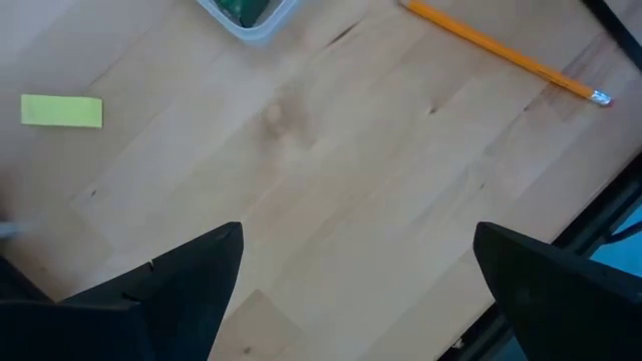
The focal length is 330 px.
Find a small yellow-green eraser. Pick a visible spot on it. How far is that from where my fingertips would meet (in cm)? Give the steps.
Where the fingertips would meet: pixel (353, 241), depth ≈ 11.0 cm
Small yellow-green eraser: pixel (47, 110), depth ≈ 22.5 cm
Ahead = object depth − fingertip depth = 22.5 − 11.0 = 11.5 cm
Right of the fingertips ≈ -20.3 cm
Down from the fingertips ≈ -7.1 cm
Total distance = √(ahead² + right² + down²) = √(11.5² + (-20.3)² + (-7.1)²) = 24.4 cm
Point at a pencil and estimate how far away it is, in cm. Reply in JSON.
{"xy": [503, 50], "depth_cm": 24.9}
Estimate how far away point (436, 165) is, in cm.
25.3
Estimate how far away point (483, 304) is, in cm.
26.1
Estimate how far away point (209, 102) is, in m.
0.238
